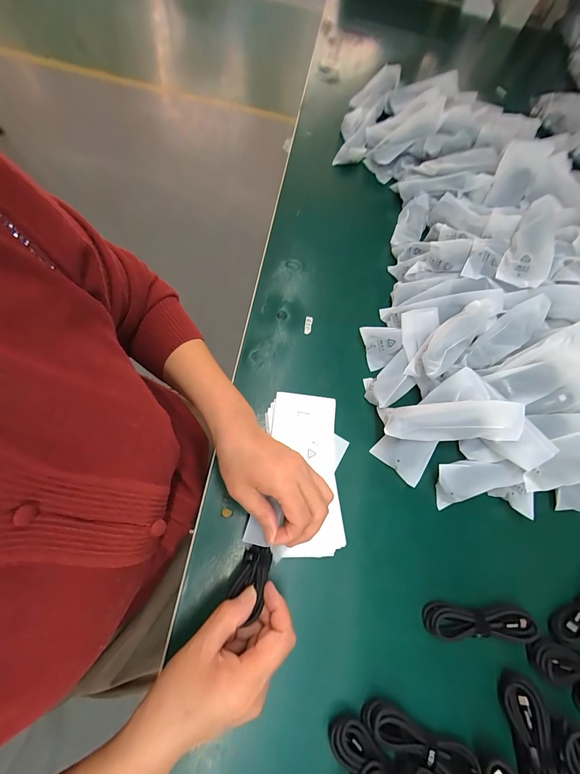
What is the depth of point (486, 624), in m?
0.332
